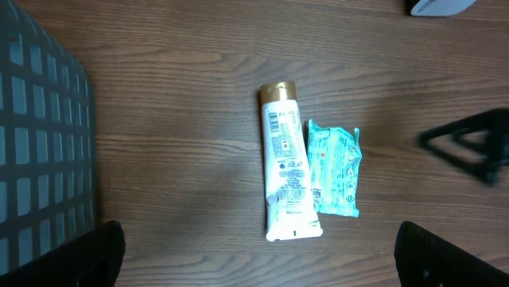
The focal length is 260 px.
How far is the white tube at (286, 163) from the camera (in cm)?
34.3
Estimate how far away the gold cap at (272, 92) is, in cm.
34.2
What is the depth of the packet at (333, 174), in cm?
35.4
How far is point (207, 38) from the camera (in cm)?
36.5
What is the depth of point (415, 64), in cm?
40.4
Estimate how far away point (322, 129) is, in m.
0.359
